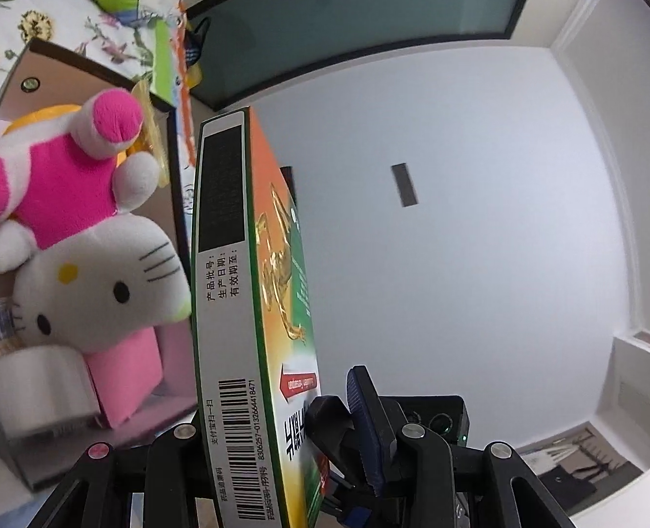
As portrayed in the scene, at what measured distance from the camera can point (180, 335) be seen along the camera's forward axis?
0.853 ft

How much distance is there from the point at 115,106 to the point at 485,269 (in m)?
1.794

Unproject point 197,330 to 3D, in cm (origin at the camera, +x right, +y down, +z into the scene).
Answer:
(-3.2, 1.7, 7.0)

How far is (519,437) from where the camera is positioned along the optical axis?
1.528 metres

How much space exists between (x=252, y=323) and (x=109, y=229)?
0.135 meters

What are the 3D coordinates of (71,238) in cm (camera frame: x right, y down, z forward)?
(-14.7, -2.0, 12.9)

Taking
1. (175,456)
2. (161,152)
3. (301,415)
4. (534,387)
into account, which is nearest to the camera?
(175,456)

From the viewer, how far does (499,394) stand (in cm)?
156.6

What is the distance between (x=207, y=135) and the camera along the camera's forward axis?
0.302 feet

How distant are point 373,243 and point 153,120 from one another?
1556mm

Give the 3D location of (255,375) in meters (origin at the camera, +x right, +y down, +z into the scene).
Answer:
(-0.016, 0.026, 0.067)

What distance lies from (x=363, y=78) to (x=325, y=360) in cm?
181.3

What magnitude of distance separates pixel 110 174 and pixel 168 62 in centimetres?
52.3

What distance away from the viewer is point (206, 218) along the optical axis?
0.265 ft

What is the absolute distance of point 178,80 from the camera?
19.45 inches

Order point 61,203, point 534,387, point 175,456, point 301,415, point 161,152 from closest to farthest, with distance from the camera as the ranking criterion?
point 175,456 < point 301,415 < point 61,203 < point 161,152 < point 534,387

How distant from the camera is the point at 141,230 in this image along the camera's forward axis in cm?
15.7

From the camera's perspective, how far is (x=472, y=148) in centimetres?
155.5

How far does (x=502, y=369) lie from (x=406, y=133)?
1.544m

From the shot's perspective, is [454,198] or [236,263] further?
[454,198]

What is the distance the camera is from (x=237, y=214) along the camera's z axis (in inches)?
3.17

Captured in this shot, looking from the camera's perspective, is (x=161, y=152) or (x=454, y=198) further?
(x=454, y=198)
